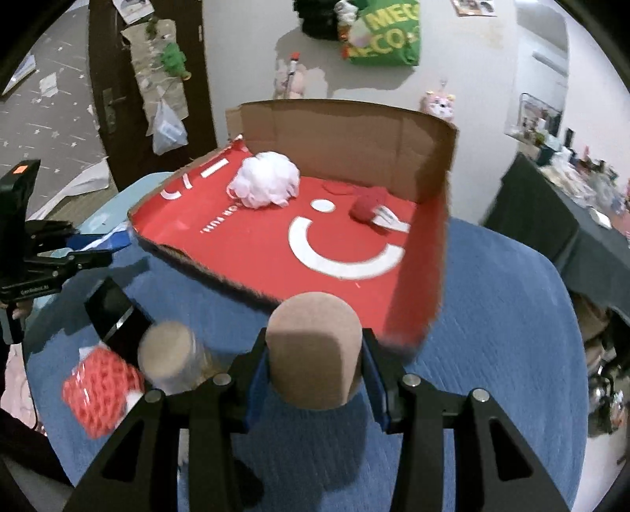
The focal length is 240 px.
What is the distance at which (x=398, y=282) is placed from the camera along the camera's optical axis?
0.229m

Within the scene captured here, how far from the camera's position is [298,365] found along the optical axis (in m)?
0.097

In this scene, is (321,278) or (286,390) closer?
(286,390)

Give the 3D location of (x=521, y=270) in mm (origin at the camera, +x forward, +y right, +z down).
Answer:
(241, 280, -4)

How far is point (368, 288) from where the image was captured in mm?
224

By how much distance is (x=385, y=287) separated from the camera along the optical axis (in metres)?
0.225

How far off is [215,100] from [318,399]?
70.21 inches

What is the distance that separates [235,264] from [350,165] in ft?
0.756

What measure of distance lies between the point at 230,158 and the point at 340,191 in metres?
0.204

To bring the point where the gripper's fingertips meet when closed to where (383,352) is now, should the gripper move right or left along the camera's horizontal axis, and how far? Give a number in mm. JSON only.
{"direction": "right", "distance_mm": 27}

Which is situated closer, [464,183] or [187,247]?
[187,247]

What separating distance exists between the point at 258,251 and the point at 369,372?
202mm

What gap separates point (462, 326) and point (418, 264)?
2.97 inches

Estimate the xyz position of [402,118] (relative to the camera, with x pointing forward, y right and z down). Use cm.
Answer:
(25.7, 11.5, -20.6)

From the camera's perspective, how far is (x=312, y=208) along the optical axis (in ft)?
1.049

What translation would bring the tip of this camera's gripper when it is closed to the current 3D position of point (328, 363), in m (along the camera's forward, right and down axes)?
(-0.033, 0.004, 0.002)

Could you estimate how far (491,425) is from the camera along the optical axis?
0.160 ft

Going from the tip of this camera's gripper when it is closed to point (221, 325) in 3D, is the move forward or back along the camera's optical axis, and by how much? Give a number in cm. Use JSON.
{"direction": "forward", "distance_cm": 7.3}

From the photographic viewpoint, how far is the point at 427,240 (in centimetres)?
24.5

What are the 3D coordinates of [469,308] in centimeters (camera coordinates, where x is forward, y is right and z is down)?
(20.8, 15.7, 3.5)

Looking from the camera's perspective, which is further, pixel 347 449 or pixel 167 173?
pixel 167 173

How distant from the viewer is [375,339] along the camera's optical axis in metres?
0.104

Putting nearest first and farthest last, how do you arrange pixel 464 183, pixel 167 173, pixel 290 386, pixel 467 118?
pixel 290 386
pixel 167 173
pixel 467 118
pixel 464 183

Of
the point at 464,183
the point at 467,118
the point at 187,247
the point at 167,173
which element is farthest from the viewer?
the point at 464,183

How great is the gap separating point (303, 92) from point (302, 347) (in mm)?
1305

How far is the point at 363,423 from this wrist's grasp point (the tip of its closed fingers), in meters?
0.080

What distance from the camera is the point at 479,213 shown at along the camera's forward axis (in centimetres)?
104.1
